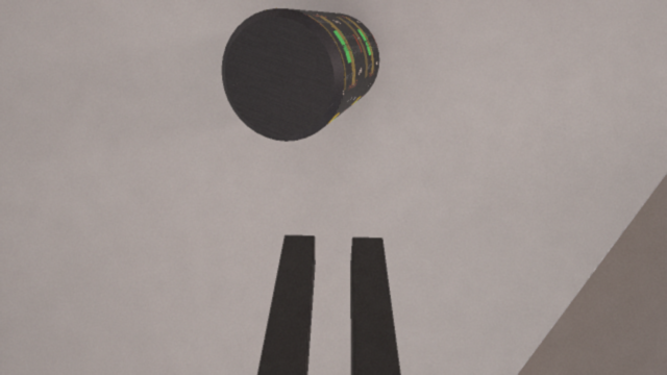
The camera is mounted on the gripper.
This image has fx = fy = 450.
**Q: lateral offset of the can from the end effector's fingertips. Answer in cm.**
2.0cm left

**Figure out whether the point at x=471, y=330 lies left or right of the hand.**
Right

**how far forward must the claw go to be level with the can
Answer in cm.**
11.3cm

